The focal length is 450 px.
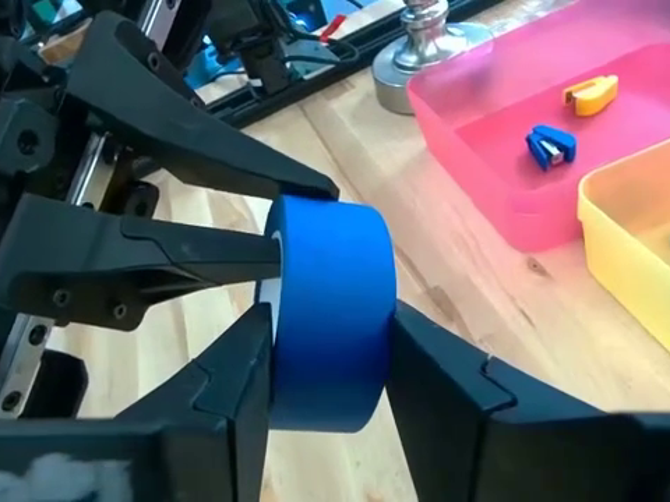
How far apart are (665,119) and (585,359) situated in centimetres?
22.4

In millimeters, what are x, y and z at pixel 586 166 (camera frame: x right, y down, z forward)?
(192, -65, 365)

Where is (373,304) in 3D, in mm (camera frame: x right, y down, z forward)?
(8, 12, 100)

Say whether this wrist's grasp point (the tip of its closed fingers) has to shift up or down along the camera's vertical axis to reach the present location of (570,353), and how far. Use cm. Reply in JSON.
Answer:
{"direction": "down", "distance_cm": 4.1}

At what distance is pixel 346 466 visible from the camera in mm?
268

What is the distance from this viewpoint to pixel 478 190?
1.119 ft

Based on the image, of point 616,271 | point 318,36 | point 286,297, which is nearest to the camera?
point 286,297

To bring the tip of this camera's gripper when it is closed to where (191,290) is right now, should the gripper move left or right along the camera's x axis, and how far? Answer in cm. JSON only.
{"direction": "left", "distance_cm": 4.5}

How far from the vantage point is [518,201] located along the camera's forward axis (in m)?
0.287

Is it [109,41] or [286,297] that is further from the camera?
[109,41]

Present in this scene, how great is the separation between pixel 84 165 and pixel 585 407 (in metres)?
0.143

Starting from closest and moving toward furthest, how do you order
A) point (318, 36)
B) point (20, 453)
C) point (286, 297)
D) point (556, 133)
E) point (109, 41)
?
1. point (20, 453)
2. point (286, 297)
3. point (109, 41)
4. point (556, 133)
5. point (318, 36)

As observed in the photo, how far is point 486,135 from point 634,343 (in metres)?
0.221

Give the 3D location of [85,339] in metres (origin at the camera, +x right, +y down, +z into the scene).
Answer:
(-0.233, 0.083, 0.403)

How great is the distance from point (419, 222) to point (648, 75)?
238 mm

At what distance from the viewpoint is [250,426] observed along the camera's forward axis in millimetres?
71

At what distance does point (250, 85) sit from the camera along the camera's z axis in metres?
0.580

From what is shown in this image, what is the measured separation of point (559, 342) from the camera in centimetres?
28.3

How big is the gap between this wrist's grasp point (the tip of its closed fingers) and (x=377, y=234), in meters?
0.024

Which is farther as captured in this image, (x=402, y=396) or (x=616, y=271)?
(x=616, y=271)

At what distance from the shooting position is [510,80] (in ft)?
1.399

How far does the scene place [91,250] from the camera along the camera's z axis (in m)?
0.112

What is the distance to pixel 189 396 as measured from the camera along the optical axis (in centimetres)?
6.2

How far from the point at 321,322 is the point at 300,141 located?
0.440 m

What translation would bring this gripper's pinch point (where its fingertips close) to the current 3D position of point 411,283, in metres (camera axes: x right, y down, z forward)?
(0.055, 0.006, 0.231)

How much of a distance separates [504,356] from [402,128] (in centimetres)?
26.5

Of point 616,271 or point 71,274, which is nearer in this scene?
point 71,274
